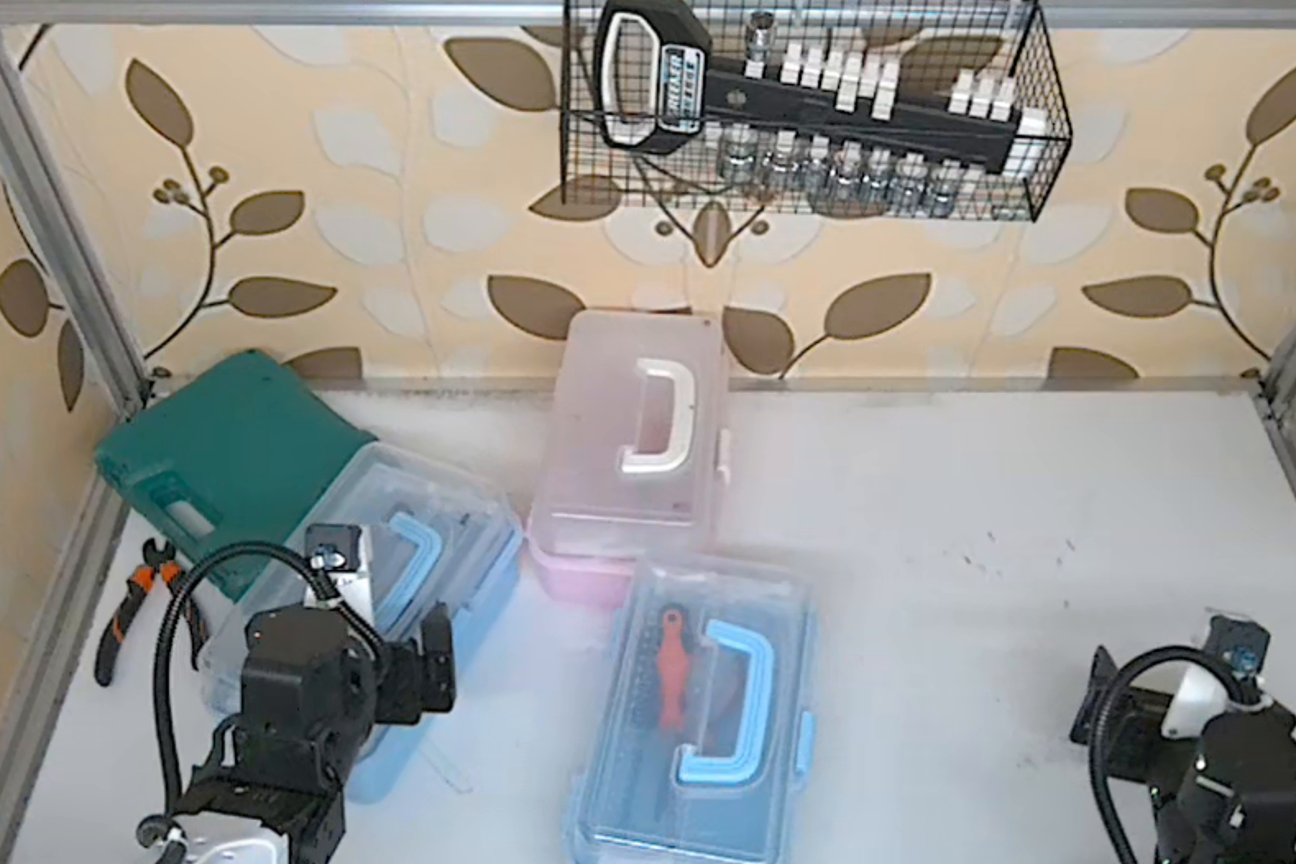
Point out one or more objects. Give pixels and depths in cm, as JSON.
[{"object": "black socket set holder", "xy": [781, 117], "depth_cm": 87.2}]
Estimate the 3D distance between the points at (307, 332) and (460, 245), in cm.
19.3
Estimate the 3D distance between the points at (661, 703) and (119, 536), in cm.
56.0
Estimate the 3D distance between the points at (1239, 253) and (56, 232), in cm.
108.6
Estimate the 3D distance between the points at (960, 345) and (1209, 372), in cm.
26.9
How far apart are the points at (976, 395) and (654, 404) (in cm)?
37.9
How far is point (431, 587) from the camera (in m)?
0.94
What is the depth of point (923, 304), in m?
1.19
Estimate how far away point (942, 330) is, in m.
1.21
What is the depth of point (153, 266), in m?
1.16
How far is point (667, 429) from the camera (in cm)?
103.0
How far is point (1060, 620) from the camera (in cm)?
106.0
